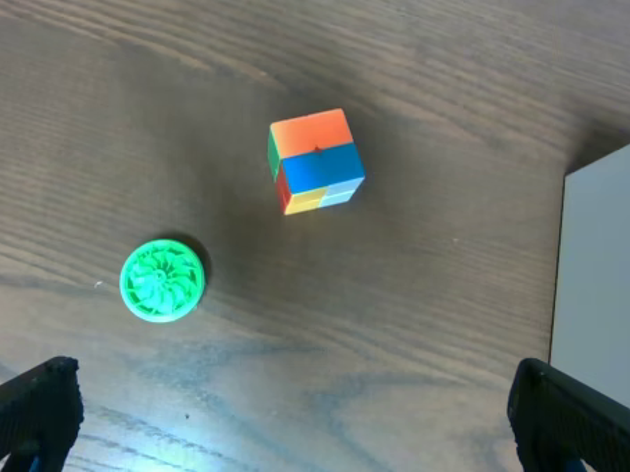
The lateral offset of the green round toy from the gripper fingertips is 7.7 centimetres to the left.
The camera is separated from the multicoloured cube by 28.0 centimetres.
Seen from the wrist camera, the multicoloured cube is offset from the fingertips by 1.8 centimetres to the right.
Looking down the gripper's axis, the fingertips are behind the green round toy by 16.6 centimetres.
